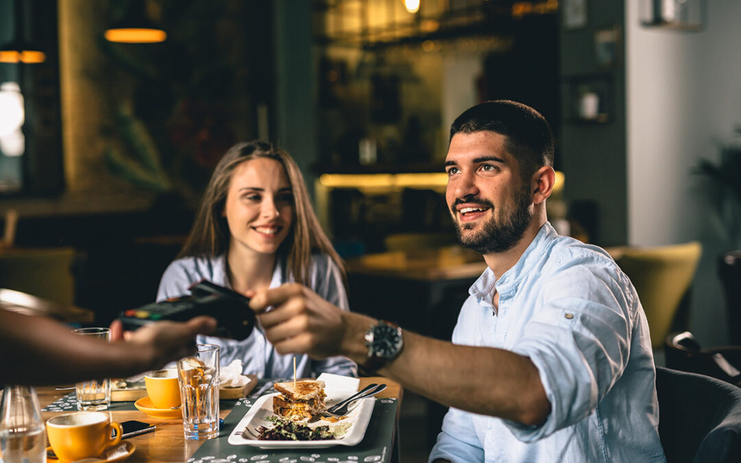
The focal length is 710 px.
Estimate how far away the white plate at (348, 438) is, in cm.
148.1
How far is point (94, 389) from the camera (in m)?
1.679
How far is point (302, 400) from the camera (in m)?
1.587
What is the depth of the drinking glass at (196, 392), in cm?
150.2
